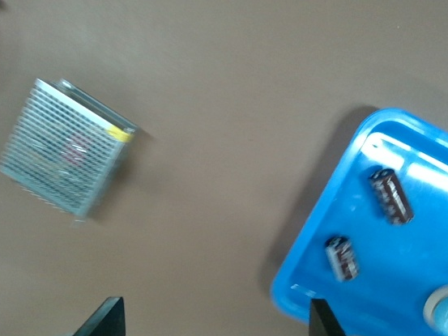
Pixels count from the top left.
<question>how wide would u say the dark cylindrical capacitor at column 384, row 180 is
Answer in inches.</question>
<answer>1.0</answer>
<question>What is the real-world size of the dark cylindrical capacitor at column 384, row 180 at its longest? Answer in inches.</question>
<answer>2.5</answer>
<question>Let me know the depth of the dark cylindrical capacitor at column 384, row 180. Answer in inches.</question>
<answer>13.3</answer>
